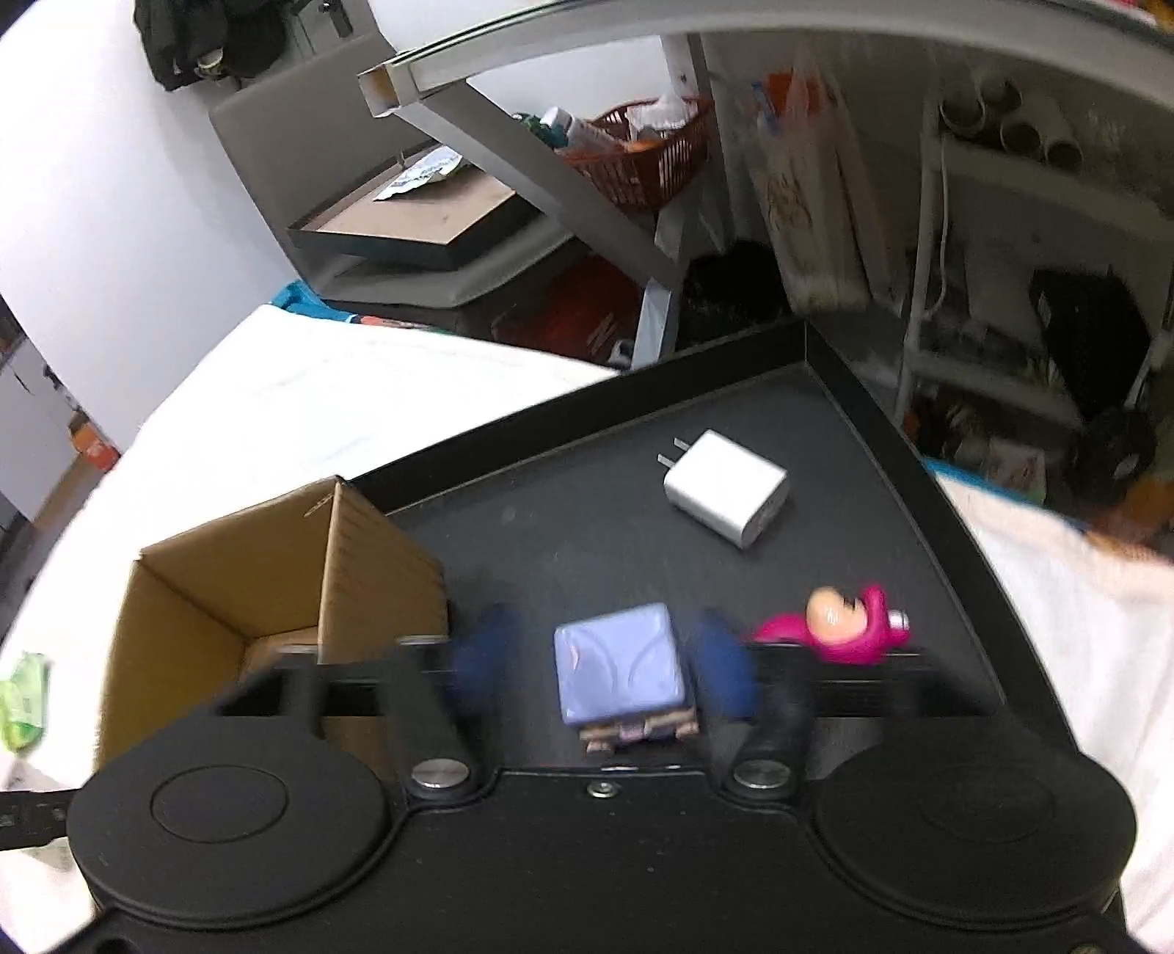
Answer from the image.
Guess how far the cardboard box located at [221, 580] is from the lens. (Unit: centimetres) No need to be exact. about 22 centimetres
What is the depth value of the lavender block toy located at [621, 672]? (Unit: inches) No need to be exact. about 7 inches
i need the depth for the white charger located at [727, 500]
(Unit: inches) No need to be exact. about 9 inches
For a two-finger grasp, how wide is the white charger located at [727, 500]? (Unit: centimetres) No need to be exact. about 5 centimetres
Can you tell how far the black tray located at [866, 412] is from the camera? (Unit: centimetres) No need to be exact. about 24 centimetres
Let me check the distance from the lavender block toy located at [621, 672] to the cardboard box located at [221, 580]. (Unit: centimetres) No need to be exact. about 21 centimetres
